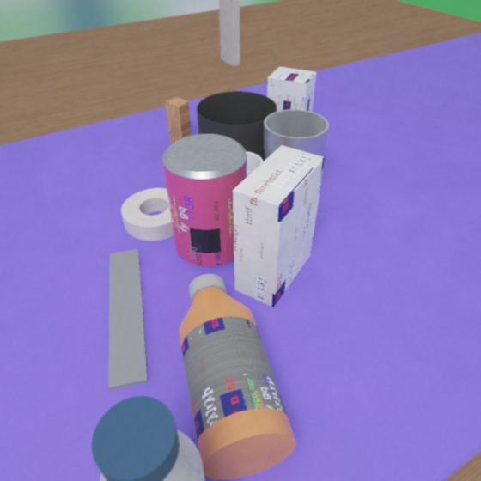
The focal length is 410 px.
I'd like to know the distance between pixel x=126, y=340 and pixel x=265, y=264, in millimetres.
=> 131 mm
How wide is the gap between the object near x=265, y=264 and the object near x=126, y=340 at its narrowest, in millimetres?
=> 85 mm
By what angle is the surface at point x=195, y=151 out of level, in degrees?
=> 0°
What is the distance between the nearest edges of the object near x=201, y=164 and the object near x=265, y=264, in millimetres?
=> 18 mm
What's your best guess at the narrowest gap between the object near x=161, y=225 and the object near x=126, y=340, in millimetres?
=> 19 mm
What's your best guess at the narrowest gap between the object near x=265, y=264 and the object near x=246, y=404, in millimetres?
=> 20 mm
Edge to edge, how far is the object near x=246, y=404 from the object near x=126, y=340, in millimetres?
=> 34 mm
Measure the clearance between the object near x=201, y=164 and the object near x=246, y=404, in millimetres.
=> 46 mm
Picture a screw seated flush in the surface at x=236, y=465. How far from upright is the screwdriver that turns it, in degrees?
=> 90°
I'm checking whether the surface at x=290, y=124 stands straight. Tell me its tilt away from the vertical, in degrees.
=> 2°
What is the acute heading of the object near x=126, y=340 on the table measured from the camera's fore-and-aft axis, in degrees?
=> 13°
